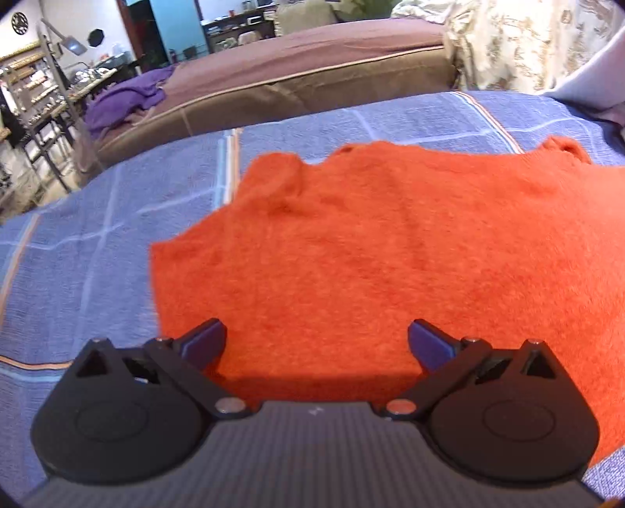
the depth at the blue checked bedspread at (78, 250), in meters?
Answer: 0.237 meters
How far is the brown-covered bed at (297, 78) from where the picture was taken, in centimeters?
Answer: 57.9 centimeters
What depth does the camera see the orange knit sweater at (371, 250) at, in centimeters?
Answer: 16.2 centimeters
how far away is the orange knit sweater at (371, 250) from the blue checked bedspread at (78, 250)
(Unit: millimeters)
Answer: 295 millimeters
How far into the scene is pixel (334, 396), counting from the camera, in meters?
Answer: 0.122 meters
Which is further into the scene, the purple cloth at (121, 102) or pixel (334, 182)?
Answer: The purple cloth at (121, 102)
